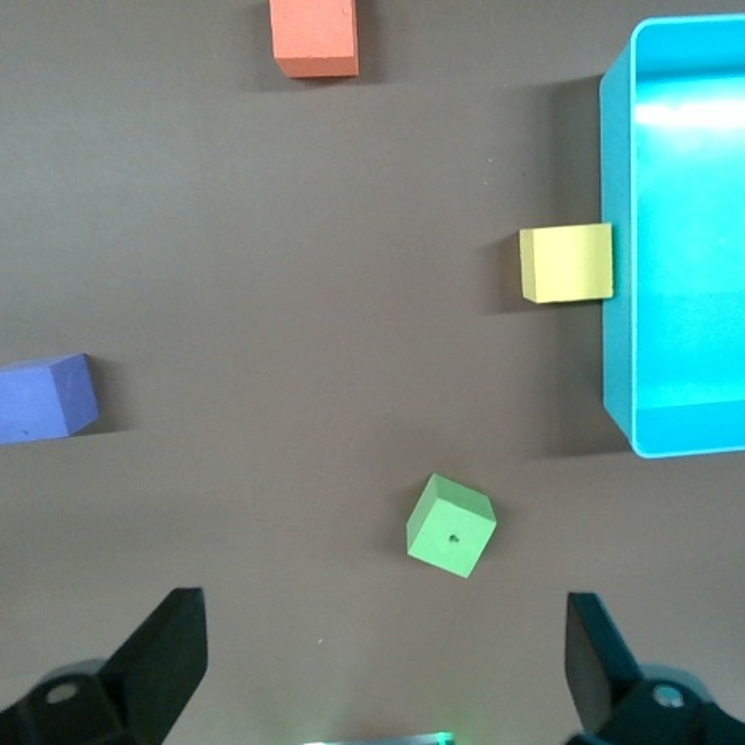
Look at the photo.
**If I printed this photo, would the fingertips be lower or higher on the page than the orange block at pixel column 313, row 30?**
lower

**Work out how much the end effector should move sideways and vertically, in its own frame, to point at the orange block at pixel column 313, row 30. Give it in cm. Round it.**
left 7, up 28

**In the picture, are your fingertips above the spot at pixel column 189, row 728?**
yes

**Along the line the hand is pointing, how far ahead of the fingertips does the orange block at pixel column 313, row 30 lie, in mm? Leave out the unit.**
316

